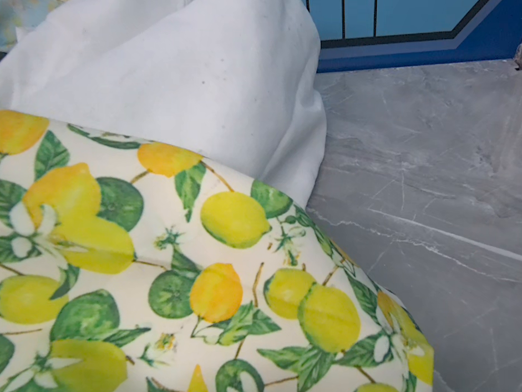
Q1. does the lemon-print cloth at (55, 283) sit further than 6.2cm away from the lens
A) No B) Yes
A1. B

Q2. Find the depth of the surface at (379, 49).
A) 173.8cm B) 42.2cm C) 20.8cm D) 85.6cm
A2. B

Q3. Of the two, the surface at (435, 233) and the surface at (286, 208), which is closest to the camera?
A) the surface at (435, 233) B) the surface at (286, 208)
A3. B

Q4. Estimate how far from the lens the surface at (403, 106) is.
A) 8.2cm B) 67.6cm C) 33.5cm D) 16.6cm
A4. C

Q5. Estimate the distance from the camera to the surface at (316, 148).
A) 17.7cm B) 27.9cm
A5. B

